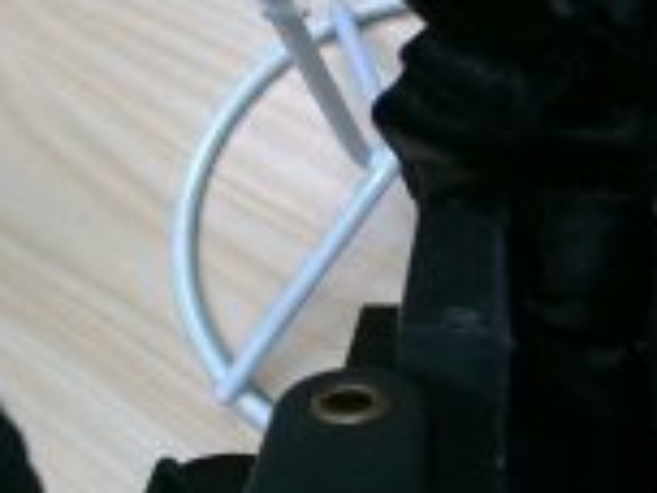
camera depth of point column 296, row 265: 10.0 in.
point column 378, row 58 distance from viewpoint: 10.6 in.
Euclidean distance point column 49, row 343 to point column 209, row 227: 2.0 in.
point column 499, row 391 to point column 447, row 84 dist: 1.4 in.
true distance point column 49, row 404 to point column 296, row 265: 2.9 in.
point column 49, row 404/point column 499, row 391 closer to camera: Point column 499, row 391.
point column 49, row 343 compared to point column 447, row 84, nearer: Point column 447, row 84.
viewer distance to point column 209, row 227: 10.5 in.
